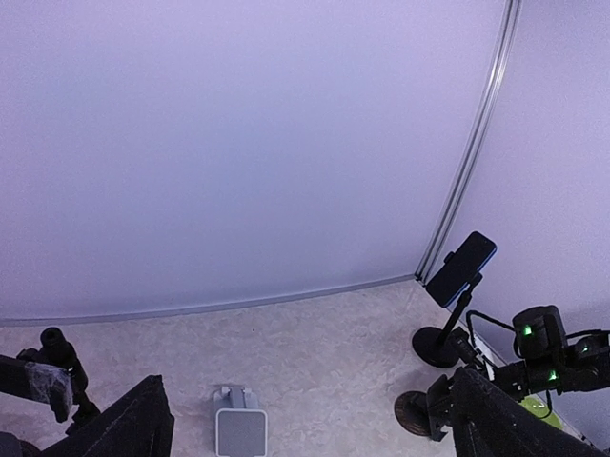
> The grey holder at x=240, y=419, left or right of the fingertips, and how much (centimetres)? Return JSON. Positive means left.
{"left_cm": 8.2}
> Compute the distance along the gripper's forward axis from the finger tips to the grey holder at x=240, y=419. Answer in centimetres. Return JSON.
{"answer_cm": 16.6}
